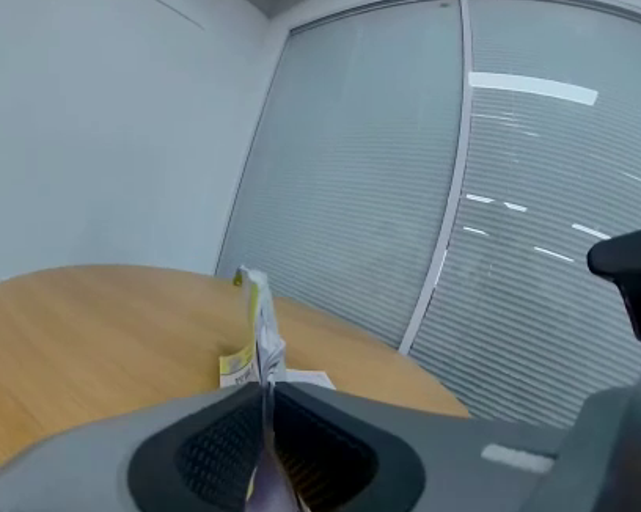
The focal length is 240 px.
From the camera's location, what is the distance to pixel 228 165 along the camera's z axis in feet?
4.473

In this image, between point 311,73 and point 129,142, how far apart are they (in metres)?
1.104

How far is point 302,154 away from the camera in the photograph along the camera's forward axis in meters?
1.167

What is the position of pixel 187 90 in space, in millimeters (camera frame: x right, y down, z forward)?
(-743, -1027, 1127)

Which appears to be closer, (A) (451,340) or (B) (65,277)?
(B) (65,277)

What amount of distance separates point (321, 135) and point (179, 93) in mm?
891

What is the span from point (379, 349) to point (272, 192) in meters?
0.931

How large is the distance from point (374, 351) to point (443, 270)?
367 millimetres

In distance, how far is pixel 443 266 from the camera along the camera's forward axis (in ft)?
2.583

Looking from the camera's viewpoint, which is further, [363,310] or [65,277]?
[363,310]

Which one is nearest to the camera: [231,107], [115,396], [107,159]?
[115,396]

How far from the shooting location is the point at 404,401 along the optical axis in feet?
1.338

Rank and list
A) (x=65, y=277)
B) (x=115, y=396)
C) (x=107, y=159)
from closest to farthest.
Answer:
(x=115, y=396) < (x=65, y=277) < (x=107, y=159)

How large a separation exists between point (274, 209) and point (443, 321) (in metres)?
0.902

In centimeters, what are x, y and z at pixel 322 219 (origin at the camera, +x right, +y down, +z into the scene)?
(1.3, -16.3, 105.4)

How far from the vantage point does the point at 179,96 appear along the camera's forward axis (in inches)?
43.33

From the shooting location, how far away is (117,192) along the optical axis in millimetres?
941

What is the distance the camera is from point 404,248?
0.868 metres

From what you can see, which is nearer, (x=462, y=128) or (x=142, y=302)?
(x=142, y=302)

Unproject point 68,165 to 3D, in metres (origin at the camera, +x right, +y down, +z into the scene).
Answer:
(-1.197, -0.481, 0.723)

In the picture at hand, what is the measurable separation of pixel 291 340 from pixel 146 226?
3.682 feet

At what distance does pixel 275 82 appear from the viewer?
4.510 ft

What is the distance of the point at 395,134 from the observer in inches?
37.23
